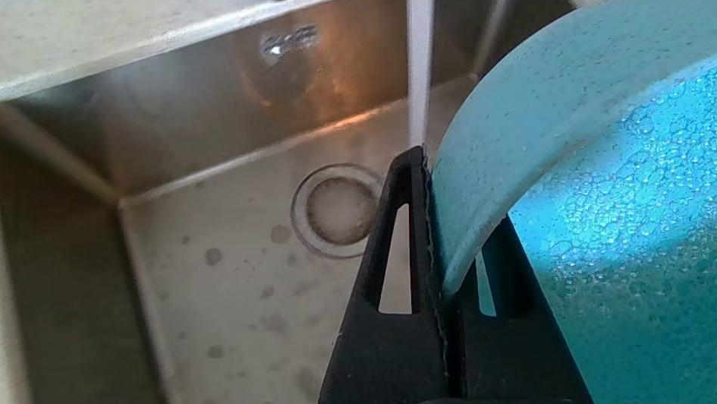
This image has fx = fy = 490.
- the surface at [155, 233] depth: 57 cm
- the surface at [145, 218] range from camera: 57 cm
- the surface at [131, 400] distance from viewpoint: 45 cm
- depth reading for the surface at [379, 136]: 62 cm
